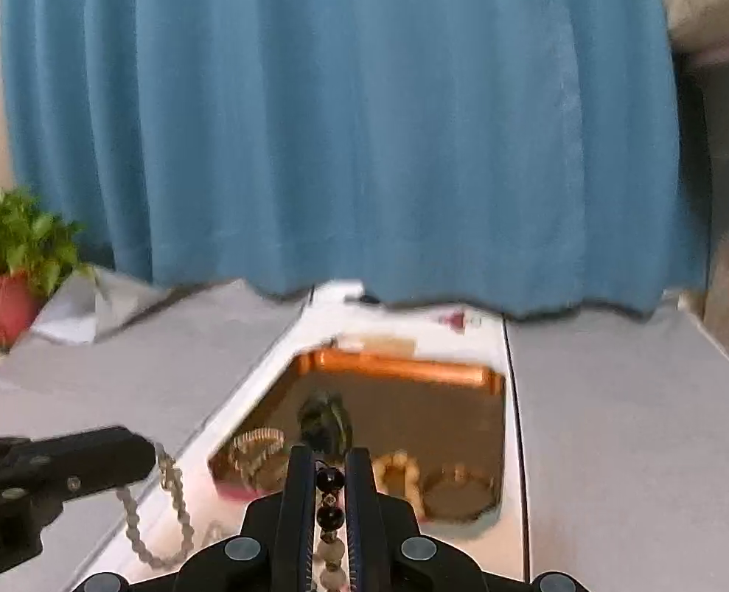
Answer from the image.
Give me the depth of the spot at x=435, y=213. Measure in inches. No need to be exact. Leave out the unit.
26
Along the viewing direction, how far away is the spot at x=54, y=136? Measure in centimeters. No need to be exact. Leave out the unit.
71
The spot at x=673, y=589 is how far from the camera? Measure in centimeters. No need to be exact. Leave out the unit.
21
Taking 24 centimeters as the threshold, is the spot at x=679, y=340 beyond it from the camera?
Yep.
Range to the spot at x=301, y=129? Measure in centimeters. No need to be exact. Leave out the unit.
69
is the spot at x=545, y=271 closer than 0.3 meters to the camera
Nope.
